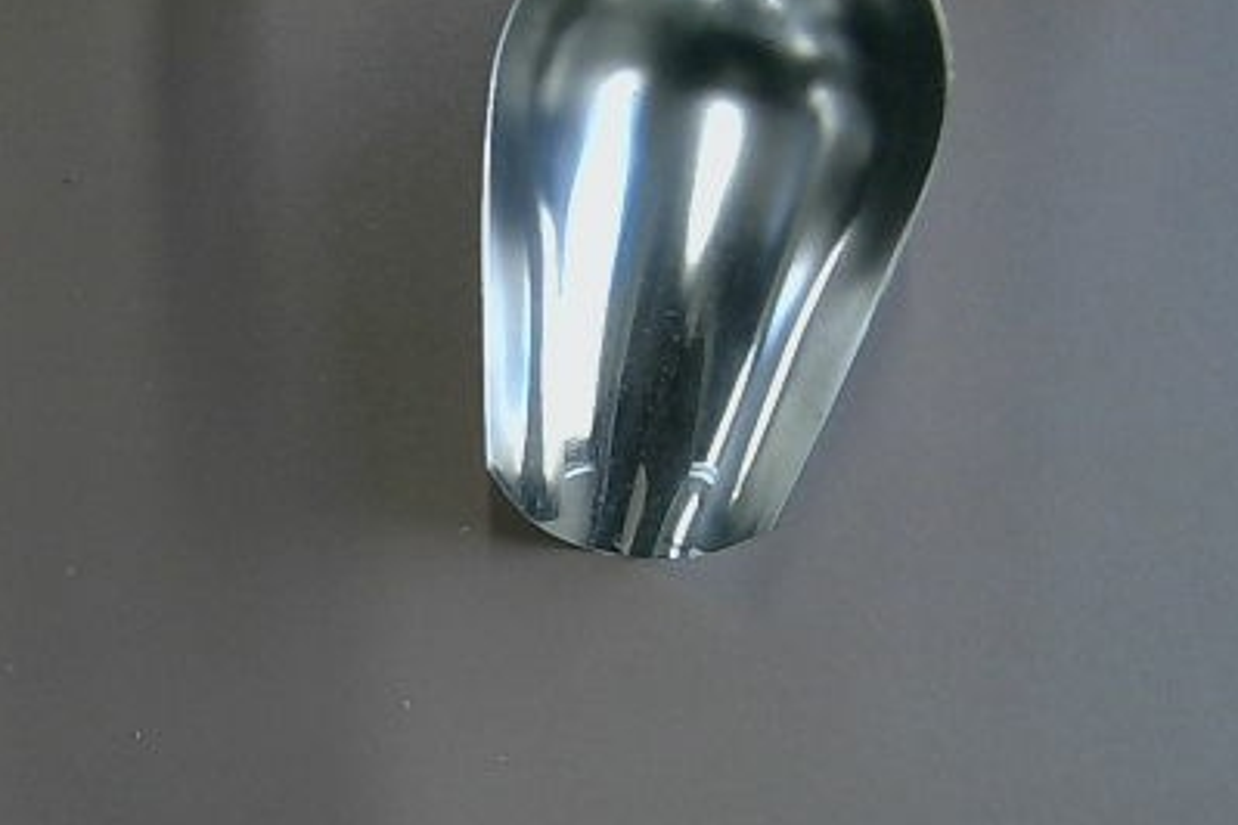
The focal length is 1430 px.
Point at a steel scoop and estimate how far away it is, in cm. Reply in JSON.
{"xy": [724, 57], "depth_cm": 31.3}
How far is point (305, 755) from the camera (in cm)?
34.9
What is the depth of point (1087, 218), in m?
0.335
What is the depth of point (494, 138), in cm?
31.1
